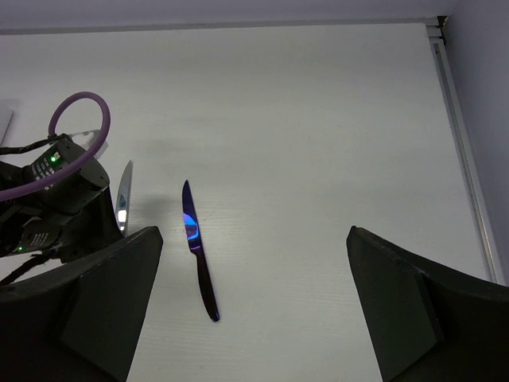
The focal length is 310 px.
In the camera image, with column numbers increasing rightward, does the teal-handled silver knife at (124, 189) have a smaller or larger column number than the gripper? smaller
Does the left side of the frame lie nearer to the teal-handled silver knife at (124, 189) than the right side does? yes
